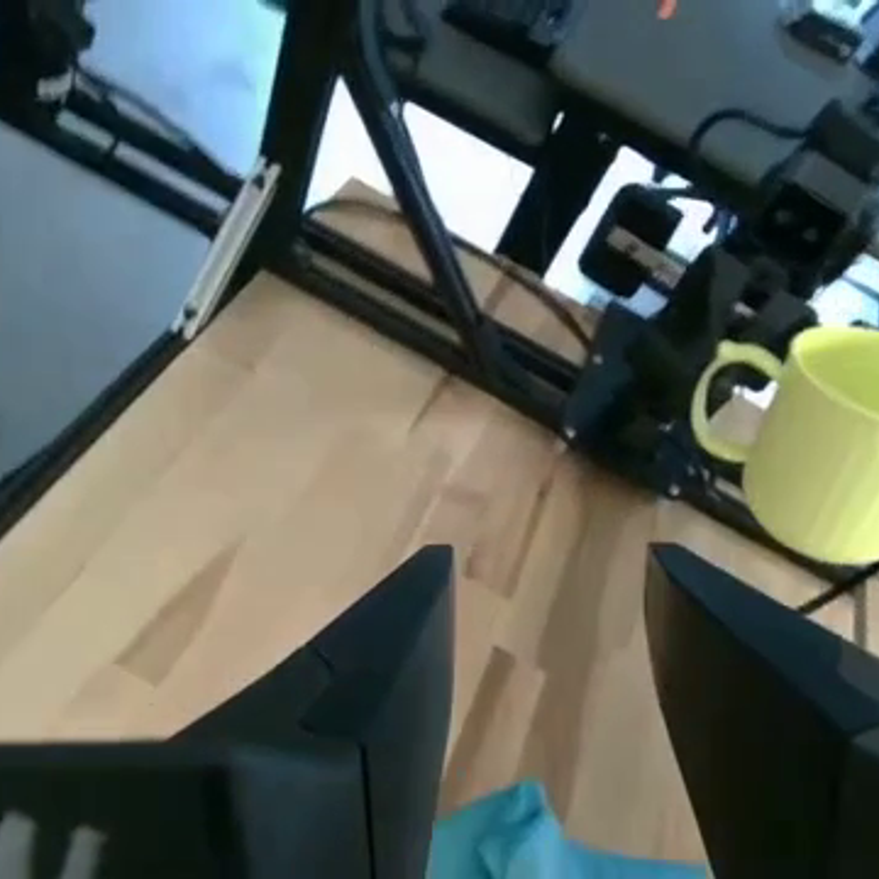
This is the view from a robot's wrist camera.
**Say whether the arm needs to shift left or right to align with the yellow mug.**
right

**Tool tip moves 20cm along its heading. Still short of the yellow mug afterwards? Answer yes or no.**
Yes.

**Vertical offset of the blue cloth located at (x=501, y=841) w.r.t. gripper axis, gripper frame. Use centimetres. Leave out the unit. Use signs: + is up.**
-34.4

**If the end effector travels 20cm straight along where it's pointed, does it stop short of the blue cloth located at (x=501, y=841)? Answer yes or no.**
Yes.

